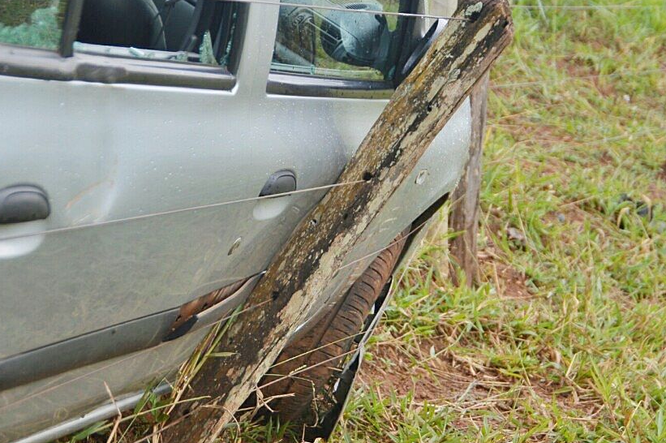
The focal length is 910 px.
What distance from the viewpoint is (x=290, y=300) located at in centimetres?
241

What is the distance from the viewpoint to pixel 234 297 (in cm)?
241

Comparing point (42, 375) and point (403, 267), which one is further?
point (403, 267)

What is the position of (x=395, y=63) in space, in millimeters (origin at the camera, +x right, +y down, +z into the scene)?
(198, -499, 2890)

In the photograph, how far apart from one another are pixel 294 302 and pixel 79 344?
27.4 inches

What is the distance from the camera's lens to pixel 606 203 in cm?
623

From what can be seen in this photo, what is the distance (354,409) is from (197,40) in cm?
189

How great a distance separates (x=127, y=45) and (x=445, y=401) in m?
2.32

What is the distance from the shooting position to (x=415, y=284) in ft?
15.4

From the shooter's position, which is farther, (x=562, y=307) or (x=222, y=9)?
(x=562, y=307)

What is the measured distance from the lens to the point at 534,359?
433 centimetres

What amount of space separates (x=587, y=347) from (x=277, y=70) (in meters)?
2.79

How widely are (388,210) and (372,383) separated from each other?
3.97ft

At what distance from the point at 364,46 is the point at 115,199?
1.22 m

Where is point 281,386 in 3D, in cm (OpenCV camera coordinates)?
(-18, 57, 311)

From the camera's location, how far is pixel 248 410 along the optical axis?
3213 millimetres

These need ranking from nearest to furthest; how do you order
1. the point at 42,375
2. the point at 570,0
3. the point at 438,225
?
the point at 42,375 < the point at 438,225 < the point at 570,0

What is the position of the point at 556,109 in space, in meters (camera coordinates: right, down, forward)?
(1.80, -0.91, 7.38)

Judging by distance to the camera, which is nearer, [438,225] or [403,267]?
[403,267]

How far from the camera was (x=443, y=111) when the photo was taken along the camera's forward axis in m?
2.40

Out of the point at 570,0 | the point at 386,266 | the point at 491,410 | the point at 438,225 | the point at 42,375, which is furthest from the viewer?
the point at 570,0

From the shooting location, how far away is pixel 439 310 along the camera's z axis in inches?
180

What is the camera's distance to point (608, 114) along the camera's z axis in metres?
7.61
